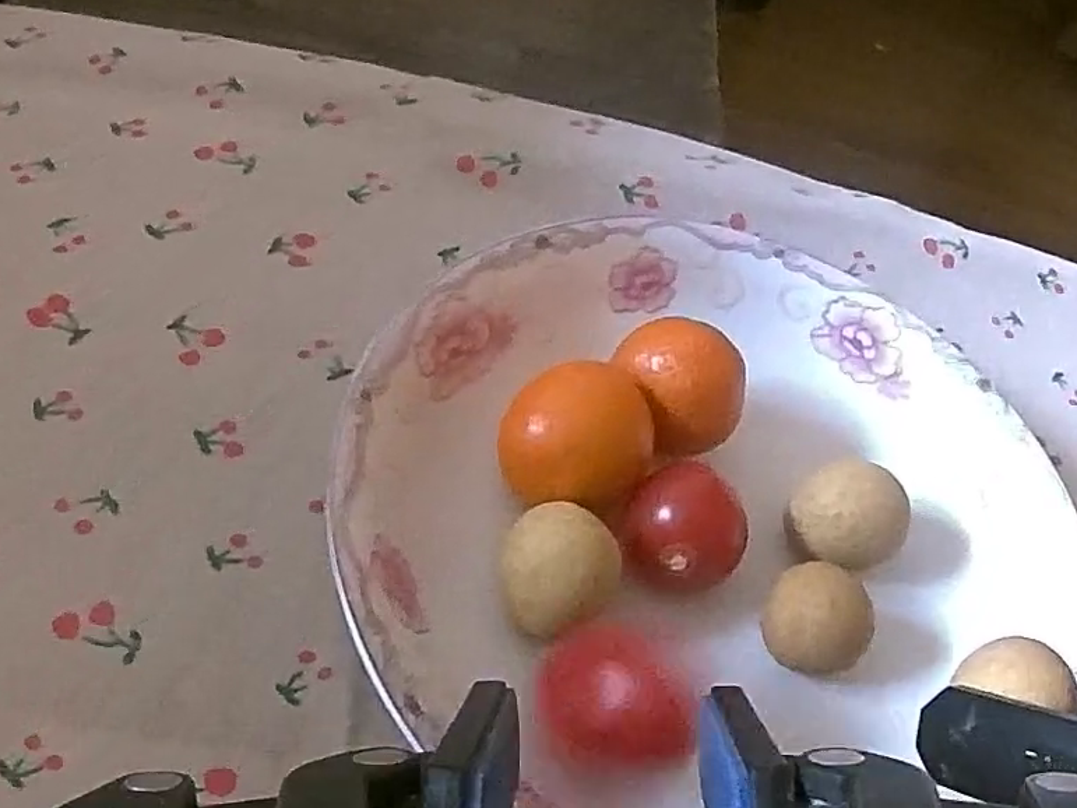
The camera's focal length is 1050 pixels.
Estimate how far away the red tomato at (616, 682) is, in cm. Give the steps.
Physical span ≈ 3.1 cm
Edges: (616, 622), (616, 770)
Span in the image = 770 - 622 = 148 px
Depth = focal length × physical span / span in the image = 1050 × 3.1 / 148 = 22.0 cm
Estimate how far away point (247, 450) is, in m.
0.235
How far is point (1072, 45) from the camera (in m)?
1.222
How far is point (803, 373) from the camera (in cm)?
28.8
